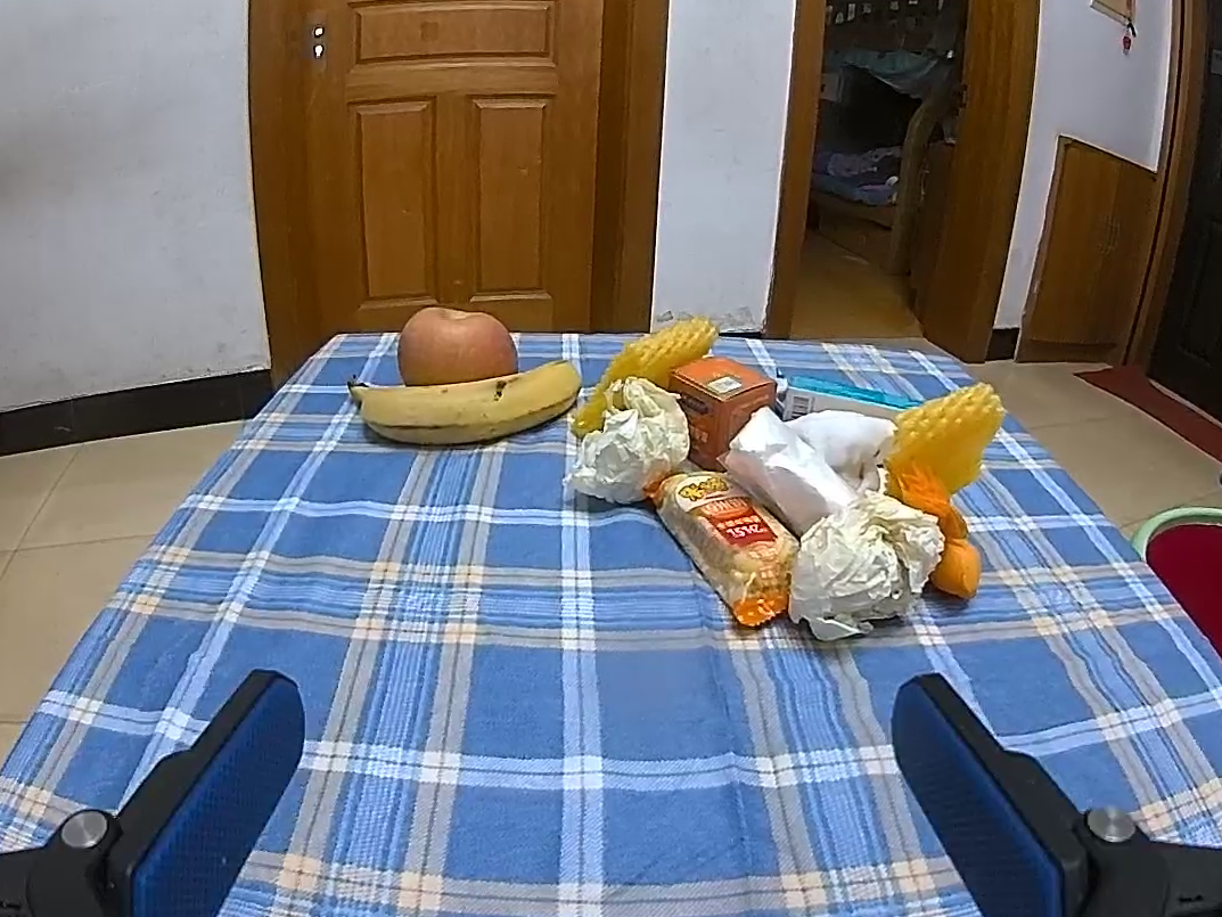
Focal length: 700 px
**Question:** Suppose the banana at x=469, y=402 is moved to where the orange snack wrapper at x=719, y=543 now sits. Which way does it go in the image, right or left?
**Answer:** right

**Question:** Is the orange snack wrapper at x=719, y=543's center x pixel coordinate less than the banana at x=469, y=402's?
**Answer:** no

